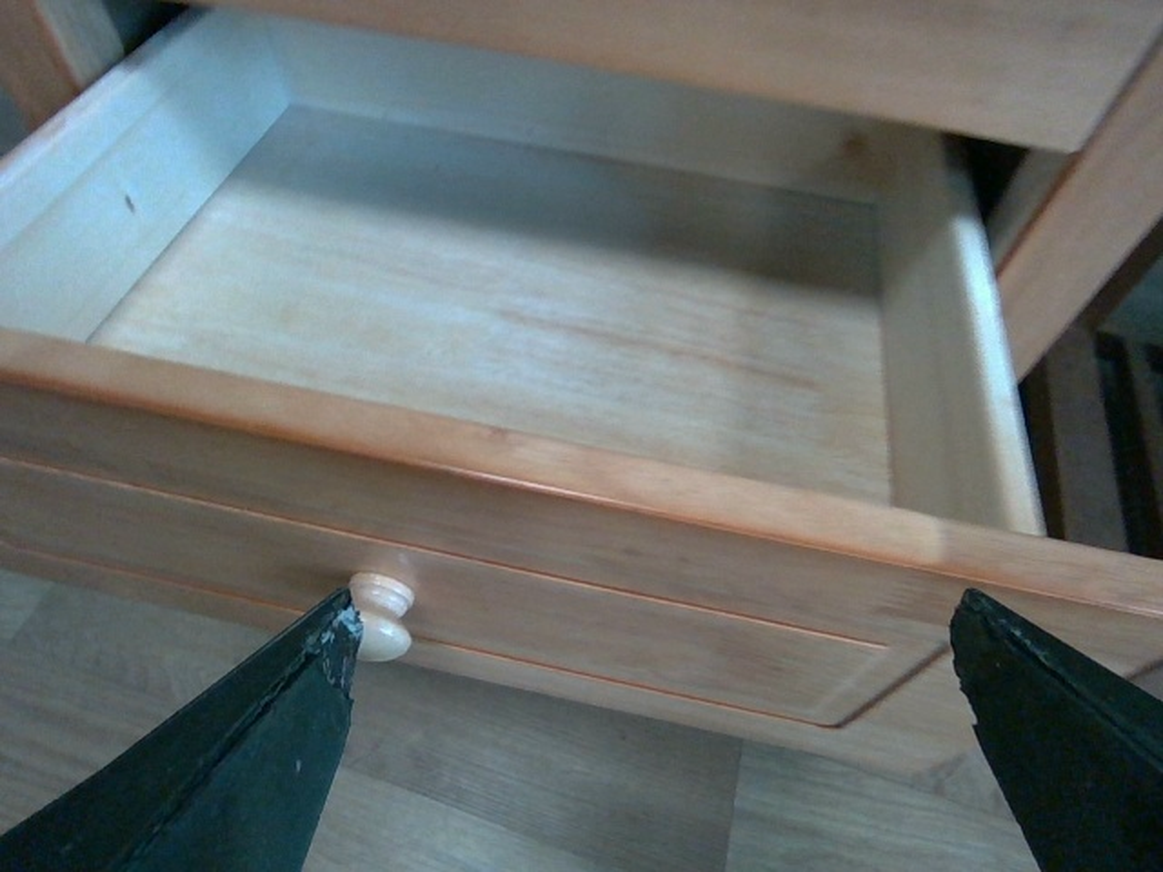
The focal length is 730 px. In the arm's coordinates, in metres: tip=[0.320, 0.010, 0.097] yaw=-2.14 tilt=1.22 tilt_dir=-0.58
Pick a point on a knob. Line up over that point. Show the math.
Knob: at (382, 598)
Where the gripper would land: (585, 836)
Gap right in the picture ≈ -0.058 m
Gap up in the picture ≈ 0.046 m
Picture right, in the arm's axes = (cos(yaw), sin(yaw)) = (cos(-2.14), sin(-2.14)) = (-0.539, -0.842)
Picture up, in the arm's axes = (-sin(yaw), cos(yaw)) = (0.842, -0.539)
Move = gap right × picture right + gap up × picture up = -0.058 × (-0.539, -0.842) + 0.046 × (0.842, -0.539) = (0.070, 0.024) m
Goal = tip + move = (0.320, 0.010) + (0.070, 0.024) = (0.390, 0.034) m
Length of the move = √(0.070² + 0.024²) = 0.074 m
Lined up already (within 0.02 m)? 0.074 ≥ 0.02, so no
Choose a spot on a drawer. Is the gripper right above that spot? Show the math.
Drawer: at (636, 355)
Where the gripper would land: (585, 836)
Gap right in the picture ≈ 0.020 m
Gap up in the picture ≈ 0.185 m
Picture right, in the arm's axes = (cos(yaw), sin(yaw)) = (cos(-2.14), sin(-2.14)) = (-0.539, -0.842)
Picture up, in the arm's axes = (-sin(yaw), cos(yaw)) = (0.842, -0.539)
Move = gap right × picture right + gap up × picture up = 0.020 × (-0.539, -0.842) + 0.185 × (0.842, -0.539) = (0.145, -0.117) m
Goal = tip + move = (0.320, 0.010) + (0.145, -0.117) = (0.465, -0.107) m
Length of the move = √(0.145² + (-0.117)²) = 0.186 m
Lined up (within 0.02 m)? 0.186 ≥ 0.02, so no
